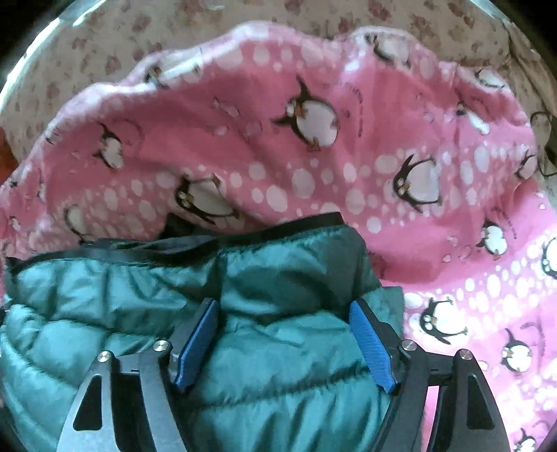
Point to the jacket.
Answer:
[104,305]

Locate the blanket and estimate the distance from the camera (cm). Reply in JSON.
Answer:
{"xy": [279, 166], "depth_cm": 15.1}

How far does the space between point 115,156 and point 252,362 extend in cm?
19.7

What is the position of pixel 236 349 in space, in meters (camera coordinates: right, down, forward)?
(-0.020, 0.048, 0.090)

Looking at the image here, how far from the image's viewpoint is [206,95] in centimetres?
11.3

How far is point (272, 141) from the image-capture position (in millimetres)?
141

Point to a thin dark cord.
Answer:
(539, 167)

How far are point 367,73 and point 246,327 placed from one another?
0.198 meters

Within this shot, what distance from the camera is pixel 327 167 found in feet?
0.494

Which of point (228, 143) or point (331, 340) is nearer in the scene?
point (331, 340)

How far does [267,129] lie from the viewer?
13.6cm

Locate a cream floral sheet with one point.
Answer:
(174,38)

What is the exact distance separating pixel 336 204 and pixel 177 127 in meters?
0.138

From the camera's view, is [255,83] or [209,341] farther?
[255,83]

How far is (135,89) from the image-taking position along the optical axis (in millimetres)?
95

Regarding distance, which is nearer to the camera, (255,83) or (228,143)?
(255,83)

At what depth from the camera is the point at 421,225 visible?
16.3 centimetres

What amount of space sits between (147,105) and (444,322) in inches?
11.99

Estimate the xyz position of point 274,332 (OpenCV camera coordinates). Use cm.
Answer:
(-0.3, 4.3, 10.1)

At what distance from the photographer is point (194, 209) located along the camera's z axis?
165 mm

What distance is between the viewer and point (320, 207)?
164 millimetres
